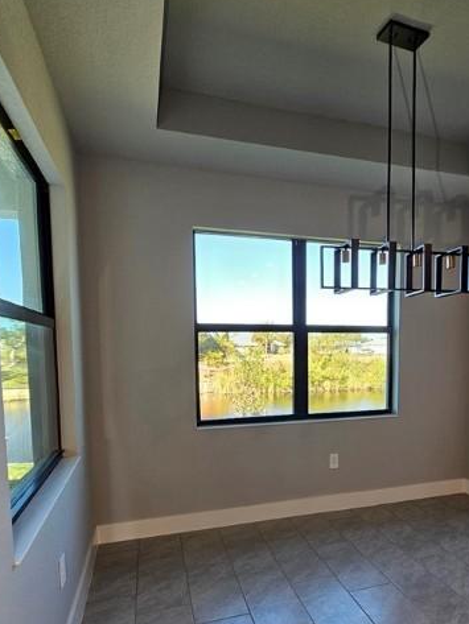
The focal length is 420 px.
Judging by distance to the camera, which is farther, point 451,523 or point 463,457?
point 463,457

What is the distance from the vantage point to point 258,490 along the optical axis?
3.06 metres

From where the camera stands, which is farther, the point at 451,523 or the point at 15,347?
the point at 451,523

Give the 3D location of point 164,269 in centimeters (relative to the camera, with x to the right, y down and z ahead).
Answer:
(-47, -26, 309)

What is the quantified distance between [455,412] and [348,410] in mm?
1057

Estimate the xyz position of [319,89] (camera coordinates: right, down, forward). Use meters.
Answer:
(0.52, -1.27, 2.68)

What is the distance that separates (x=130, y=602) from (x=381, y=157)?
3.15 m

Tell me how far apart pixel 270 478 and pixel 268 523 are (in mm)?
339

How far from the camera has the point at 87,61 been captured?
2102 millimetres

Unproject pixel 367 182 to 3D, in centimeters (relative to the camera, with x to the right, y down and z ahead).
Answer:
(103, -94, 329)

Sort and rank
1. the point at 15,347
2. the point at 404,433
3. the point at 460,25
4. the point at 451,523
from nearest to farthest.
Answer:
the point at 15,347 < the point at 460,25 < the point at 451,523 < the point at 404,433

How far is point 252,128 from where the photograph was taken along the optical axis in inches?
111

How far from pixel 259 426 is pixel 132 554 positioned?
1239 mm

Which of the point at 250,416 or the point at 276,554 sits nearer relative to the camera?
the point at 276,554

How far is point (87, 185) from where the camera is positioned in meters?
3.06

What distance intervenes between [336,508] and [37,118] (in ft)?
10.3

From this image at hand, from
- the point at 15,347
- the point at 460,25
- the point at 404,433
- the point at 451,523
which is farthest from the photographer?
the point at 404,433

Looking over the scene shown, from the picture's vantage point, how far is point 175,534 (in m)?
2.86

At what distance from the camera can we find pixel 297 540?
105 inches

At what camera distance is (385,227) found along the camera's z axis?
351 cm

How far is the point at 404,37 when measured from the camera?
7.25 ft

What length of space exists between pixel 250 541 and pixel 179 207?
241 centimetres

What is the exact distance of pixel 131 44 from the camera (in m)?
1.98
